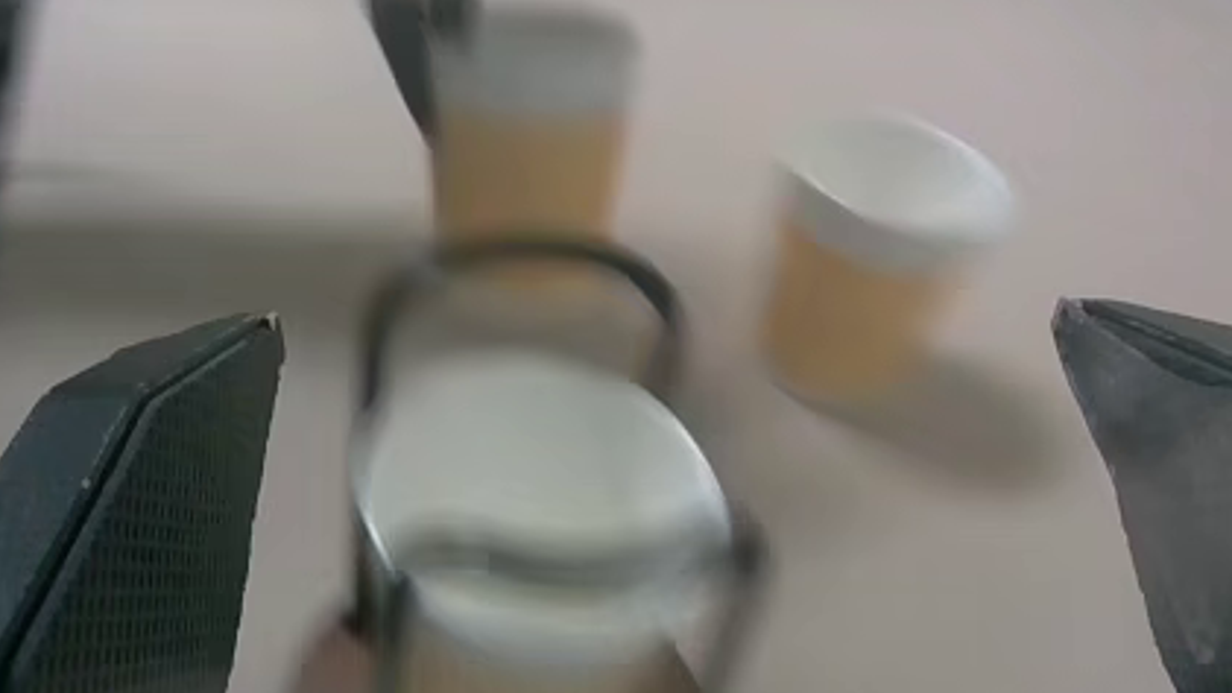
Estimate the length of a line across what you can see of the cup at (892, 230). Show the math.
True size ≈ 9.5 cm
Edges: (875, 389), (905, 119)
Apparent size = sqrt((905 - 875)^2 + (389 - 119)^2) = 272 px
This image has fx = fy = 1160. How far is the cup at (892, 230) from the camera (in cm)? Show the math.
Distance = focal length * true size / apparent size = 1160 * 9.5 / 272 = 40.5 cm
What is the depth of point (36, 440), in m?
0.072
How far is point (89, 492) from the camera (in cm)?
6.8
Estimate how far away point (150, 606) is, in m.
0.073
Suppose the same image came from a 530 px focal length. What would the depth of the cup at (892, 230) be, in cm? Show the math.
Distance = focal length * true size / apparent size = 530 * 9.5 / 272 = 18.5 cm
